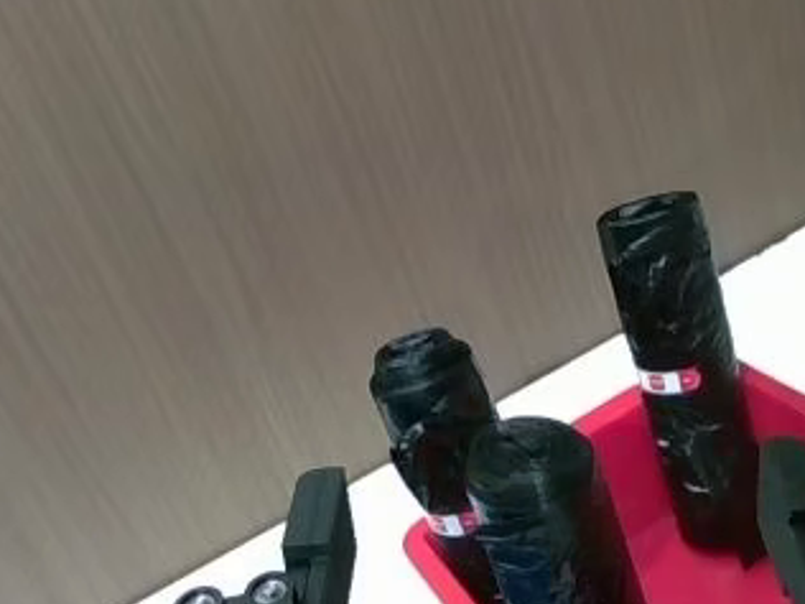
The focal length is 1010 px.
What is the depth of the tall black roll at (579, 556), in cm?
31.4
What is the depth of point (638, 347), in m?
0.44
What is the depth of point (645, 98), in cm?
65.3
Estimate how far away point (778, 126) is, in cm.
70.8
